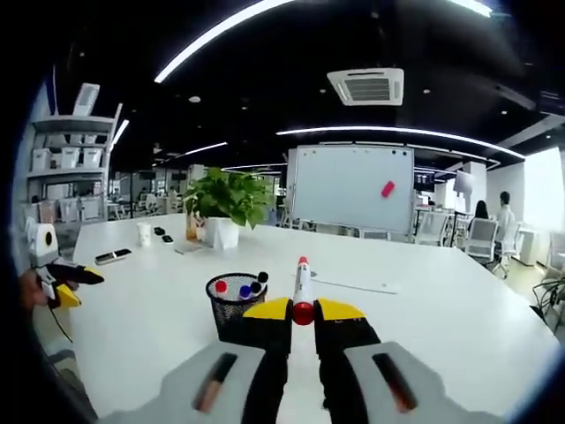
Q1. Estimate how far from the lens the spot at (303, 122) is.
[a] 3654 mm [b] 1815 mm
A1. a

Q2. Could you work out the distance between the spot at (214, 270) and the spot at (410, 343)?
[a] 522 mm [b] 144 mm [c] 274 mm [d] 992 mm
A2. a

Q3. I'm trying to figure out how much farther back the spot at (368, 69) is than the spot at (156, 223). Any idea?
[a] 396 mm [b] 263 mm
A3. a

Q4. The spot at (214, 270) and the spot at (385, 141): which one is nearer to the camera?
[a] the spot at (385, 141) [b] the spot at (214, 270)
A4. b

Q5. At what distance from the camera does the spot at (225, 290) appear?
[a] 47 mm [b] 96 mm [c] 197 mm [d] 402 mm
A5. c

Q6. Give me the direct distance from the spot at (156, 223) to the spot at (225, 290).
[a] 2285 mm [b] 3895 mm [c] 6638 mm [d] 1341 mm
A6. d

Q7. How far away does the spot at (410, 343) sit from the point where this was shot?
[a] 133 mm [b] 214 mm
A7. b

